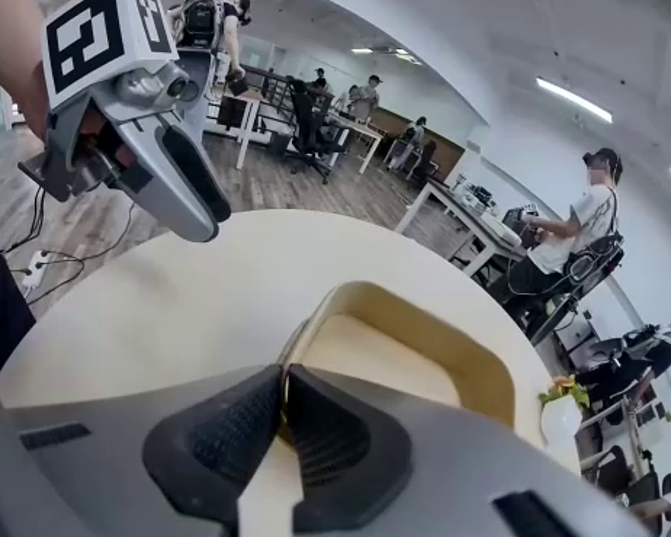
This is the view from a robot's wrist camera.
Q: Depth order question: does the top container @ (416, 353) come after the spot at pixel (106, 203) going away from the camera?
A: nope
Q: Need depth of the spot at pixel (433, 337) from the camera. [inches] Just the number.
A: 6.9
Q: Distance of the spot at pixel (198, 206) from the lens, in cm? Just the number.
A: 12.6
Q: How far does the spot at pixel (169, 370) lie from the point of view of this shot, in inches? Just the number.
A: 5.5
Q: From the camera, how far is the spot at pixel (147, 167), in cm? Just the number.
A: 9.0
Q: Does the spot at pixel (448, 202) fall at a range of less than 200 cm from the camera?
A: yep
